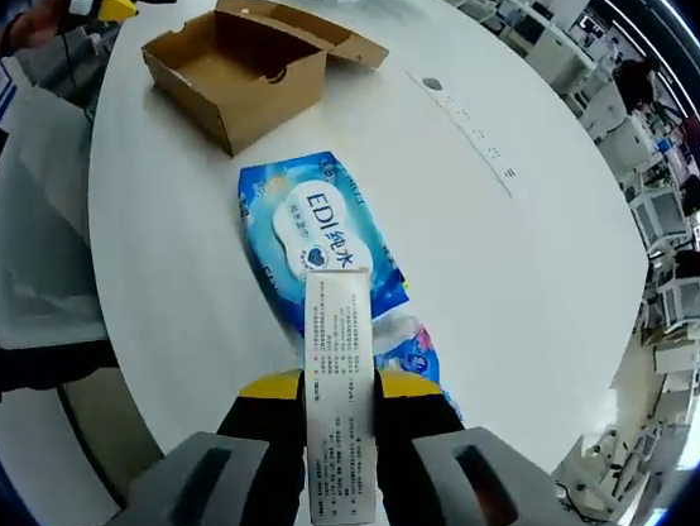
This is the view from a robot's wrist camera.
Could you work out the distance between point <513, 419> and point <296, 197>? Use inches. 14.9 inches
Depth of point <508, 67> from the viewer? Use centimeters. 49.3 centimeters
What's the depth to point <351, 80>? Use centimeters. 35.6 centimeters
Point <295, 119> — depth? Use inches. 12.5 inches
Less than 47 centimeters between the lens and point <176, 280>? yep
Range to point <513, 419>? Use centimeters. 25.9 centimeters
